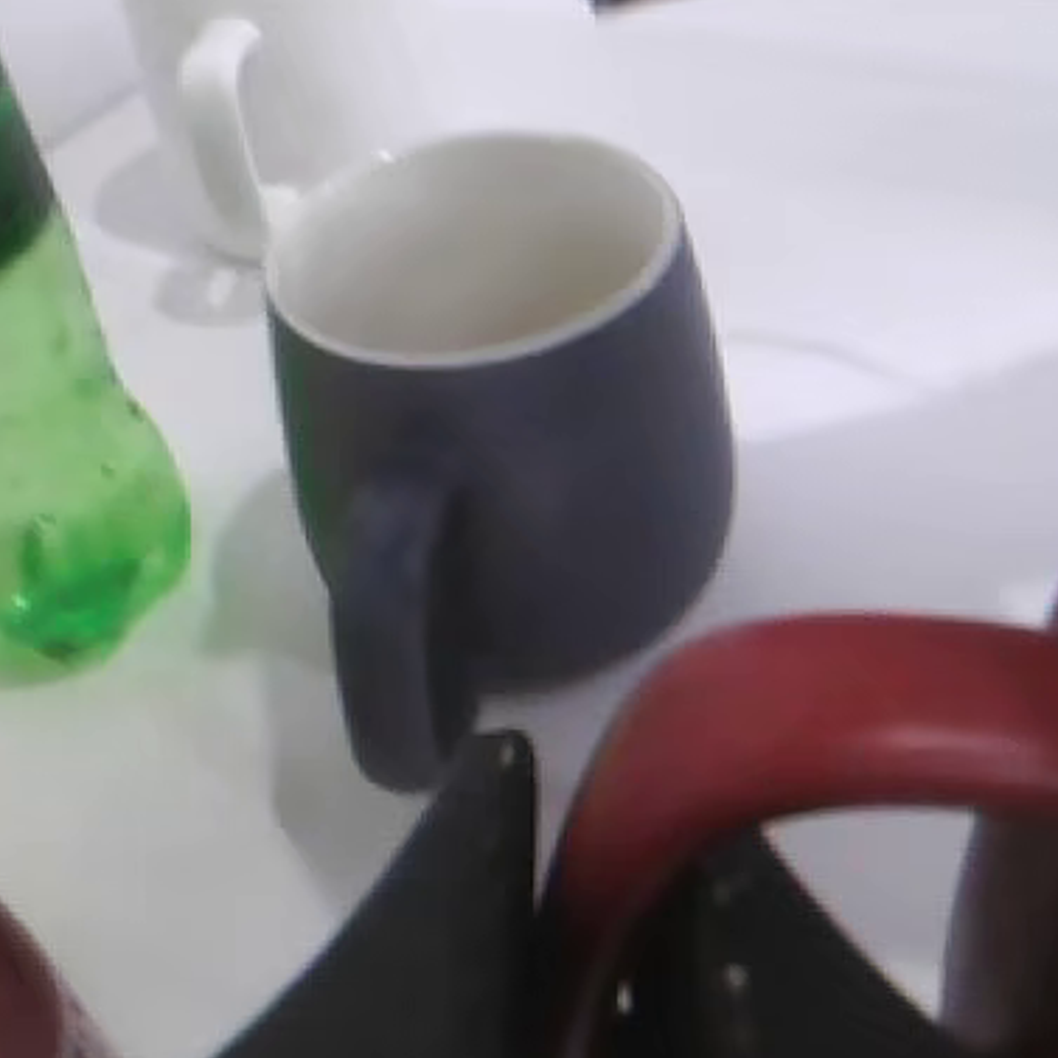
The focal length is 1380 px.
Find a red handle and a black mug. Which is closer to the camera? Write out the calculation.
Red handle: pixel (770, 722), depth: about 8.1 cm
Black mug: pixel (503, 374), depth: about 22.0 cm
Compare the depths: 8.1 < 22.0
Answer: red handle
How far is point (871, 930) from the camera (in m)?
0.227
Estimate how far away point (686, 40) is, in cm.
47.7
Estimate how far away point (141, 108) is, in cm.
48.7
